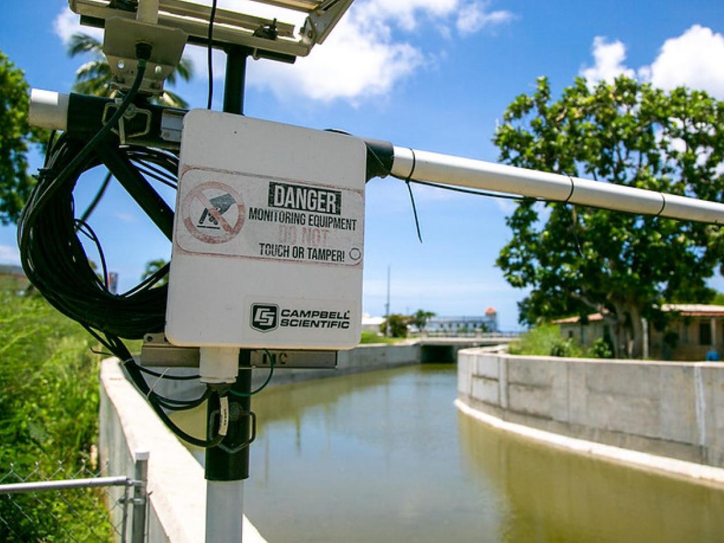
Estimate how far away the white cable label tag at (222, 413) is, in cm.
211.5
